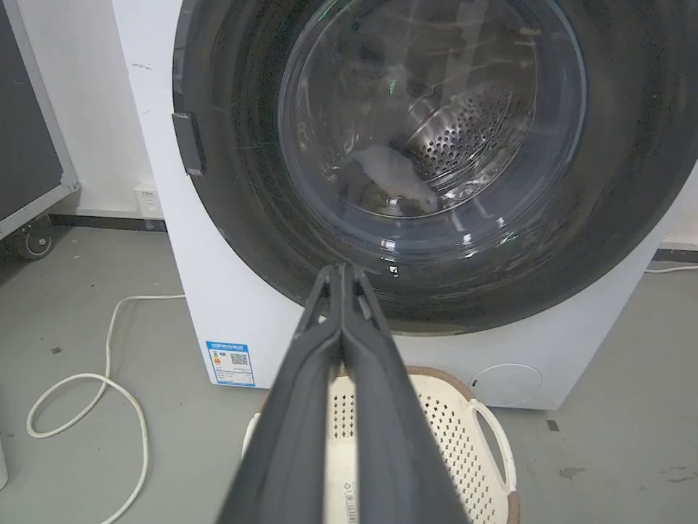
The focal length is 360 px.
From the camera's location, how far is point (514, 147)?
38.8 centimetres

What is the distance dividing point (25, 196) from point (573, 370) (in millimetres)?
1277

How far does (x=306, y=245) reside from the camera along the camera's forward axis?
415 millimetres

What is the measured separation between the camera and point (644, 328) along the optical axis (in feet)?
2.651

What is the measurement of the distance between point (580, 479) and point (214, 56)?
2.456ft

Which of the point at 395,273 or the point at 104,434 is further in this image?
the point at 104,434

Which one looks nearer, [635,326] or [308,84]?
[308,84]

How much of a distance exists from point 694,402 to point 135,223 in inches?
57.69

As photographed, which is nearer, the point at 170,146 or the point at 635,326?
the point at 170,146

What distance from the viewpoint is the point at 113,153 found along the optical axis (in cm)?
98.6

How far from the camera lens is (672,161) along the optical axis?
12.01 inches

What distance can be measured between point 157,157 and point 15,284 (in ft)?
2.829

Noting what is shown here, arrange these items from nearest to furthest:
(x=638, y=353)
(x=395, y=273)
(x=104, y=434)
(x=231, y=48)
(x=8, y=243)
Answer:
(x=231, y=48) → (x=395, y=273) → (x=104, y=434) → (x=638, y=353) → (x=8, y=243)

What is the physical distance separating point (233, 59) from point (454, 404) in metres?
0.501

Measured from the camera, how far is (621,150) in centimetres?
31.6

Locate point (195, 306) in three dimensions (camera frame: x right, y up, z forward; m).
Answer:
(-0.225, -0.065, 0.519)

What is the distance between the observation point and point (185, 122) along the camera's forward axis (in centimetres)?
33.3

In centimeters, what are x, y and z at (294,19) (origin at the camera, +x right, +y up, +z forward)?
(-5.0, 22.2, 31.4)

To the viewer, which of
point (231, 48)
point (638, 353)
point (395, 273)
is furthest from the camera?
point (638, 353)

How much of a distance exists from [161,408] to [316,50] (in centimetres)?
62.2

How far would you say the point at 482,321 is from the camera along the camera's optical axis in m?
0.432

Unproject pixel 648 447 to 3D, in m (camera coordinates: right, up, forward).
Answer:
(0.505, -0.315, 0.581)

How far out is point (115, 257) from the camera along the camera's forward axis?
1003mm
